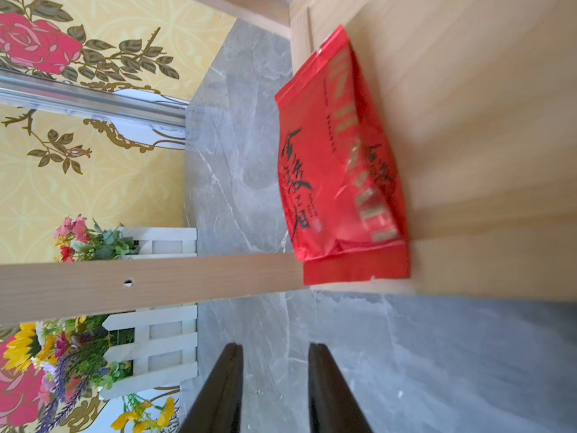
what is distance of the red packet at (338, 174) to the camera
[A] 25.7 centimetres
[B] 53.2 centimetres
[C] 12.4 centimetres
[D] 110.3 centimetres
[C]
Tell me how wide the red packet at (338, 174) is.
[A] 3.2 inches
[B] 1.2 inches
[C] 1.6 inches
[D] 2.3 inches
[D]
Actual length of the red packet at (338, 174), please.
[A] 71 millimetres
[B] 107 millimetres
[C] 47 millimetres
[B]
